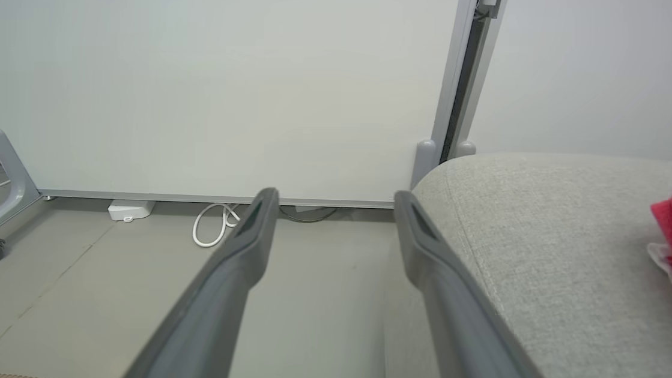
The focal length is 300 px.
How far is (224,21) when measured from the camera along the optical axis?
49.5cm

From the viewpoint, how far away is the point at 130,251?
664mm

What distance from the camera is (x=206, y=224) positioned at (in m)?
0.741

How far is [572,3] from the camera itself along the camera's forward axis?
1.482 feet

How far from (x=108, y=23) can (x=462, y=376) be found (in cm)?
70.0

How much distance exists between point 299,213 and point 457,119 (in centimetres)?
43.7

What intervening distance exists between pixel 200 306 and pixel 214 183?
0.677 meters

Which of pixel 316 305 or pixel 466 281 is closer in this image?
pixel 466 281

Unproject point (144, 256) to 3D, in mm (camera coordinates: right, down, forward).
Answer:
(-425, 150, 649)

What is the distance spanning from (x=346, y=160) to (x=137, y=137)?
0.453 meters

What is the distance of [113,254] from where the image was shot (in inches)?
25.74

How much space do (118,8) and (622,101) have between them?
0.942 meters

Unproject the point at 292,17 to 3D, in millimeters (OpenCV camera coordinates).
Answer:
(-73, -290, 488)

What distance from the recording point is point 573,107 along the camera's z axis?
550 millimetres

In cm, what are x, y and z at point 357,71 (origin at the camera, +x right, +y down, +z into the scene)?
(3.9, -21.6, 53.4)

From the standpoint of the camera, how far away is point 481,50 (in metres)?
0.505

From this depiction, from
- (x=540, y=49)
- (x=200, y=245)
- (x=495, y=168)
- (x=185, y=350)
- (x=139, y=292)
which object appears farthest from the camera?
(x=200, y=245)

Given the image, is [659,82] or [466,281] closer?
[466,281]

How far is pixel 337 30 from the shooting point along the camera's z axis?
49.7 cm

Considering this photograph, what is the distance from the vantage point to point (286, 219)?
0.764m

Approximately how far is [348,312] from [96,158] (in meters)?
0.654

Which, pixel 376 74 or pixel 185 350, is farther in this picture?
pixel 376 74

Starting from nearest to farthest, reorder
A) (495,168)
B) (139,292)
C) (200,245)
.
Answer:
(495,168)
(139,292)
(200,245)
